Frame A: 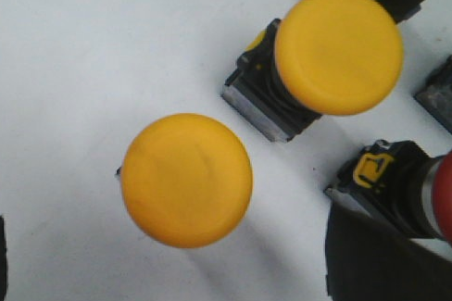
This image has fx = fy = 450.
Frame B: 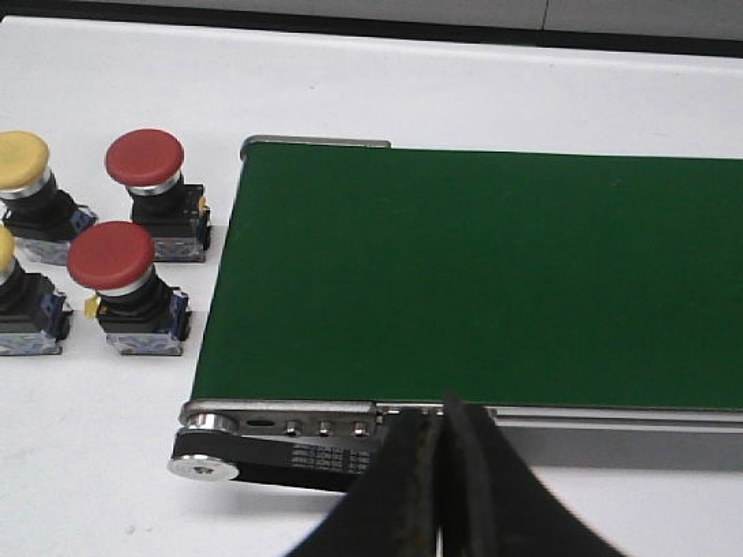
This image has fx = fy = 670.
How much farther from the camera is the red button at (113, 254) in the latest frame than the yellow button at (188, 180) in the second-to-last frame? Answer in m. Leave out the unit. 0.180
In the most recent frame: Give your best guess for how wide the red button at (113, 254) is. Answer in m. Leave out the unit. 0.037
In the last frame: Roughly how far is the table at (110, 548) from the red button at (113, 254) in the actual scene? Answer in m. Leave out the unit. 0.135
